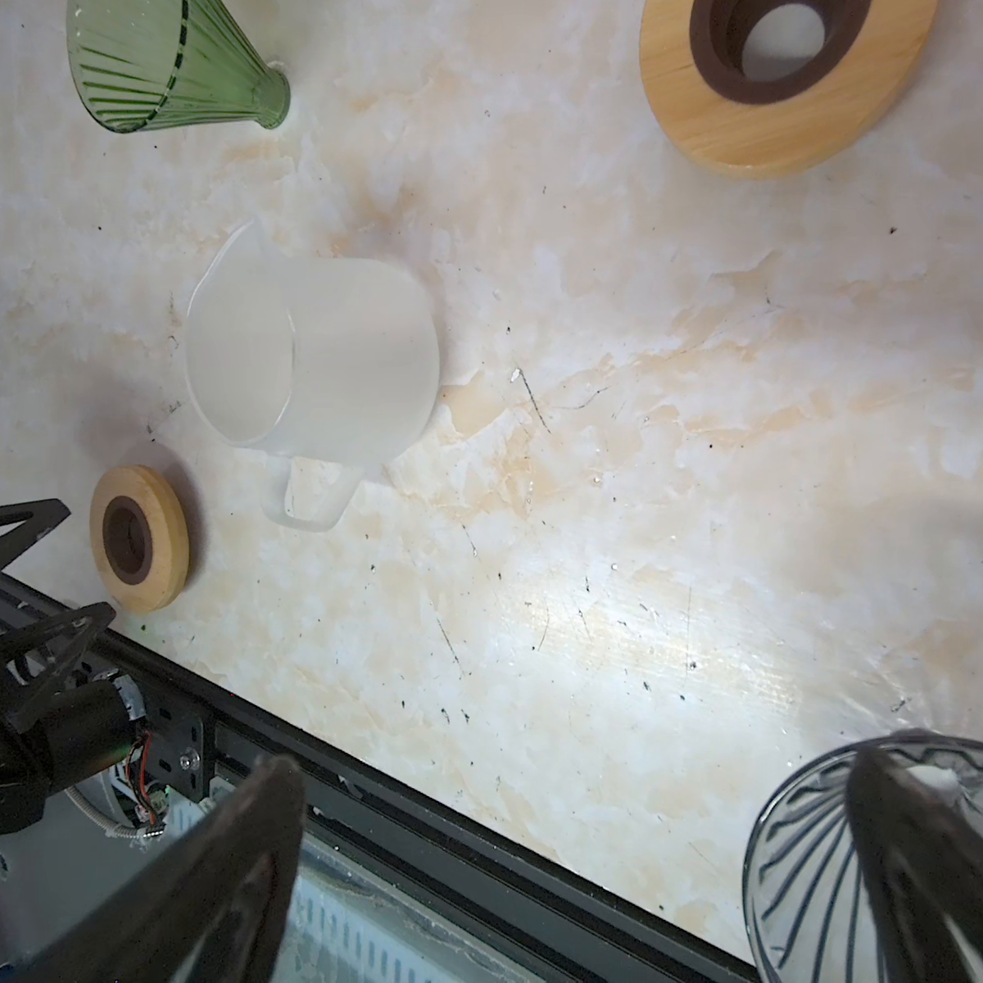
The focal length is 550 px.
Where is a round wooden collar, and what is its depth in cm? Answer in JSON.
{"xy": [745, 128], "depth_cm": 20.0}
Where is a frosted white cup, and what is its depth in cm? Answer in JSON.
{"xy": [313, 360], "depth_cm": 23.9}
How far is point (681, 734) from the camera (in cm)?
25.6
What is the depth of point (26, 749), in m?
0.348
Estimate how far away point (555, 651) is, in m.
0.281
